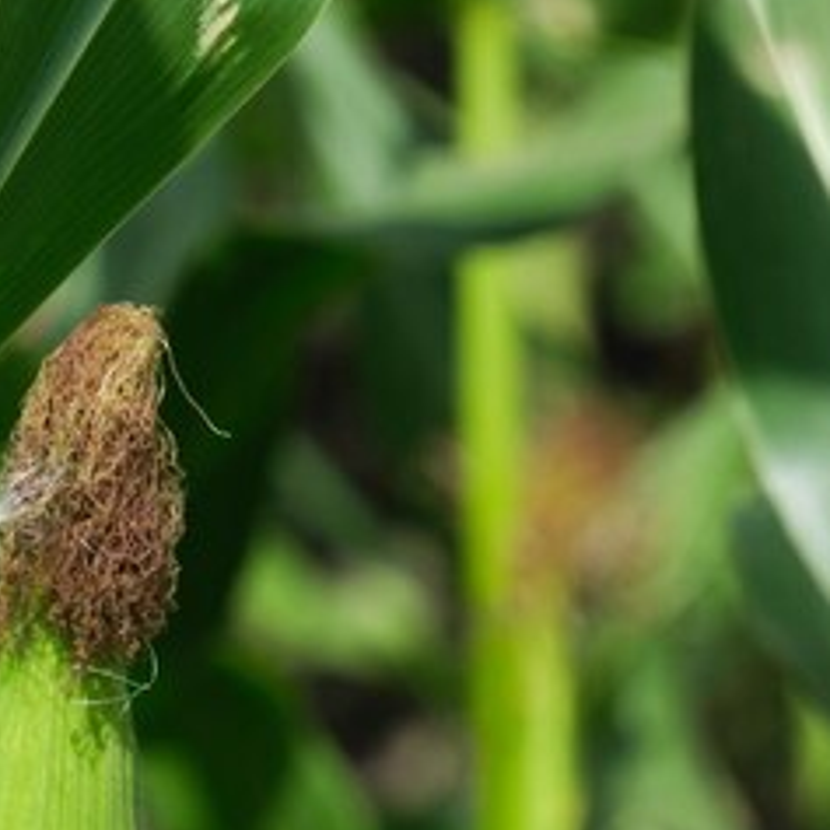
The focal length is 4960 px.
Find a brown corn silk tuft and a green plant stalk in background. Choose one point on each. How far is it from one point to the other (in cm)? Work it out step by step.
Brown corn silk tuft: pixel (92, 499), depth ≈ 92.8 cm
Green plant stalk in background: pixel (527, 786), depth ≈ 165.7 cm
Offset across the image ≈ 16.0 cm
Depth offset = 165.7 − 92.8 = 72.9 cm
Straight-line distance = √(offset across the image² + depth offset²) = √(16.0² + 72.9²) = 74.6 cm
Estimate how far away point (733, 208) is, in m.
1.212
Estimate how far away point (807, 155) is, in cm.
122.2
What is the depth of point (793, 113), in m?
1.226
